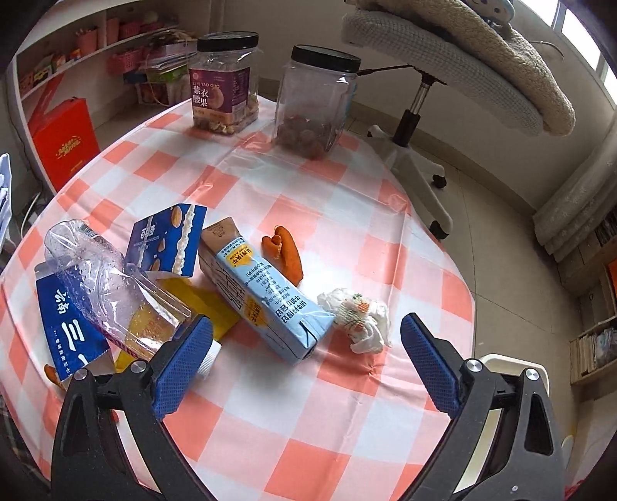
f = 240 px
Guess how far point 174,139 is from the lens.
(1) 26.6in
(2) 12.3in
2
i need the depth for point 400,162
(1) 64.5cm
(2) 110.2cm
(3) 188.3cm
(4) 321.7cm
1
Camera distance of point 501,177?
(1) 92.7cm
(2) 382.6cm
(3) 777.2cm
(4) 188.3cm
1
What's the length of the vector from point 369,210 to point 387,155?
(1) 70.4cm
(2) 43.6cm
2
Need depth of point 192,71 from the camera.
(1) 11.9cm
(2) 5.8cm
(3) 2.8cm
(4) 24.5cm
4
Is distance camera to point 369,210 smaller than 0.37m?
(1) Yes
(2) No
1
